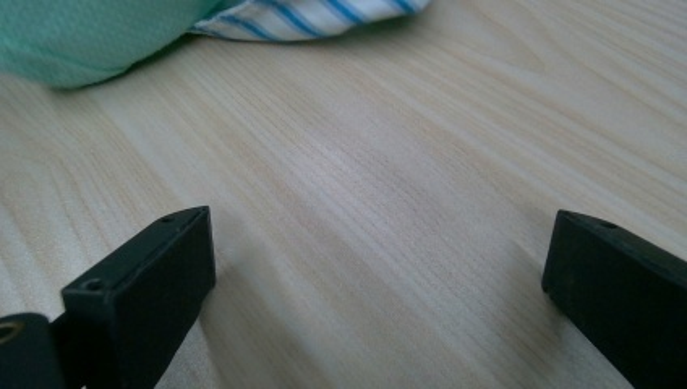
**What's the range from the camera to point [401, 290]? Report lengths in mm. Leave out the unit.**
97

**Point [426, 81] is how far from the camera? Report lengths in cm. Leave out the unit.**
13.3

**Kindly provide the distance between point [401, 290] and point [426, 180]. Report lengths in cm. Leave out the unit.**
3.7

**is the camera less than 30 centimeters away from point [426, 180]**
Yep

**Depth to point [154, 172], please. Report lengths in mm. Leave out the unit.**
115

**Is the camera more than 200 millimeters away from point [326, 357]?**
Nope

